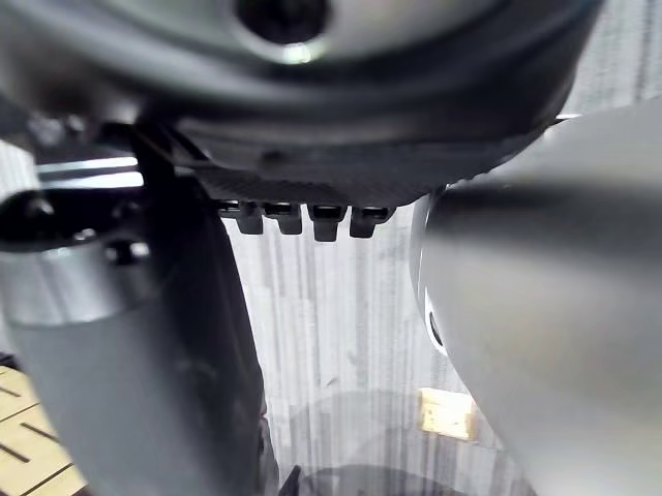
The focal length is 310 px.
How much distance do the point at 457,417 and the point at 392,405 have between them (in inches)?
6.07

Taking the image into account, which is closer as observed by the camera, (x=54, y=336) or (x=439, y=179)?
(x=54, y=336)

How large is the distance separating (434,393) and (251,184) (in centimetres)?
79.9

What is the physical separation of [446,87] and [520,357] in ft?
0.165

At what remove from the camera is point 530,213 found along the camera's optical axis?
0.218ft

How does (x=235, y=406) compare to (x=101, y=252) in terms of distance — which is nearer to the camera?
(x=101, y=252)

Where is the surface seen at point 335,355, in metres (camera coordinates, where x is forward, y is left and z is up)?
(0.813, 0.003, -0.271)

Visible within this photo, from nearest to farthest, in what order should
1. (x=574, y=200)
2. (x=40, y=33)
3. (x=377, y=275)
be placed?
(x=40, y=33) < (x=574, y=200) < (x=377, y=275)

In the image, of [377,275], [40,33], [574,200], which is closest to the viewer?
[40,33]

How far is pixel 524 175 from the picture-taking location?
0.240 ft

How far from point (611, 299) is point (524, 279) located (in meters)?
0.016

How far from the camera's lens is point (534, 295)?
6.0 centimetres

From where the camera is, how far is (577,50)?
46 millimetres

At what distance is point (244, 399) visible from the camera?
2.89 inches

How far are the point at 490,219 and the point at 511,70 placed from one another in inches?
1.37

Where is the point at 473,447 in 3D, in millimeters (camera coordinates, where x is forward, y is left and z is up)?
(747, -327, -470)

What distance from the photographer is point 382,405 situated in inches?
31.68

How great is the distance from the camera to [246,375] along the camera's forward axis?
0.074 meters

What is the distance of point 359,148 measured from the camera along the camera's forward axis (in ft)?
0.172

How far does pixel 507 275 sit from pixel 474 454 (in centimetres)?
88.7

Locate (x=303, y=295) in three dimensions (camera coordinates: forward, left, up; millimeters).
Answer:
(796, 84, -110)

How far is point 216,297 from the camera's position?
2.41 inches
